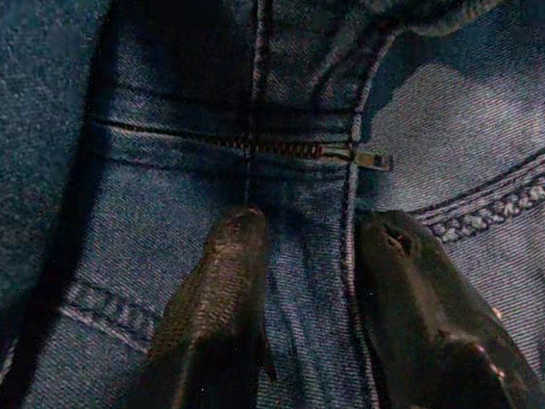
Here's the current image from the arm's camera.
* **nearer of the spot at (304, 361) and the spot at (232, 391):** The spot at (232, 391).
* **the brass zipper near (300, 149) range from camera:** 9.7 cm.
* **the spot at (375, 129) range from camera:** 10.2 cm.
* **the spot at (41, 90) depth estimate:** 7.7 cm.
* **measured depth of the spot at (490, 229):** 9.9 cm.
